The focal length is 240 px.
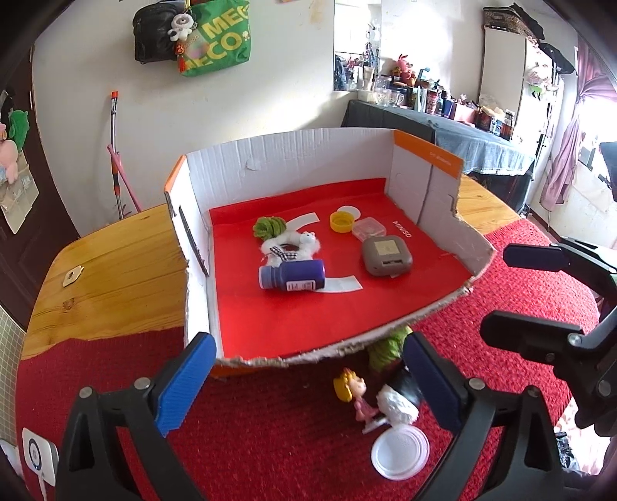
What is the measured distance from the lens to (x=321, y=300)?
210 millimetres

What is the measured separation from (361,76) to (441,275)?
1346 millimetres

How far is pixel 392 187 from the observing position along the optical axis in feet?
1.06

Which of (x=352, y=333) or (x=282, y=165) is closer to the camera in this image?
(x=352, y=333)

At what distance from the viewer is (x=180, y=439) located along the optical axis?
123 millimetres

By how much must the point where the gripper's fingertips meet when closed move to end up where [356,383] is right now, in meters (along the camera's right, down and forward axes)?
(0.033, 0.044, 0.014)

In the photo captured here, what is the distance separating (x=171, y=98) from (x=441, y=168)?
122.0cm

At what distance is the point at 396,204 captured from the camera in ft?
1.06

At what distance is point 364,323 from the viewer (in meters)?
0.19

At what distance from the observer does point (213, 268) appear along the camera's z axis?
0.796 ft

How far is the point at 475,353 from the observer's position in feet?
0.54

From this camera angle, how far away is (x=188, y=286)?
16.5 cm

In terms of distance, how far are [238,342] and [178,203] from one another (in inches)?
4.92

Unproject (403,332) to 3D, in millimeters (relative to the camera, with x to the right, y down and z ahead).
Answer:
(68, 47, 156)

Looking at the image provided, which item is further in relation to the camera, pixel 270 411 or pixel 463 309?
pixel 463 309

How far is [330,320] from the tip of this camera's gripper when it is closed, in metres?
0.07

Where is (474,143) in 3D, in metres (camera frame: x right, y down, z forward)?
(0.715, -0.533, 0.731)

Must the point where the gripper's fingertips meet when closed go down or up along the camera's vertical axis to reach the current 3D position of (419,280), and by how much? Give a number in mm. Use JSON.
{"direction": "up", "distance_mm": 21}

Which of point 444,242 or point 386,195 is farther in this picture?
point 386,195

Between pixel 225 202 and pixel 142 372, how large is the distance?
0.709 ft

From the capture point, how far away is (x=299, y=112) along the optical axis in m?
1.08

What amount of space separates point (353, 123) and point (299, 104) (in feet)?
1.02

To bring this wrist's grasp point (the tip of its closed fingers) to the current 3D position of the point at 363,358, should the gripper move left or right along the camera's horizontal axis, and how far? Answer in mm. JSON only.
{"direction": "right", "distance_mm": 44}

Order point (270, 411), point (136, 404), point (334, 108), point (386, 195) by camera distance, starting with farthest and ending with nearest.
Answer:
point (334, 108), point (386, 195), point (270, 411), point (136, 404)

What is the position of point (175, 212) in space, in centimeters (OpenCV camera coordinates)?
(-10.1, -4.2, 15.5)

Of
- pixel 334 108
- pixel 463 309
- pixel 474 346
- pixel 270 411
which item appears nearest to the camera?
pixel 270 411

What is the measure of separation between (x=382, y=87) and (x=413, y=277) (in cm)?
128.7
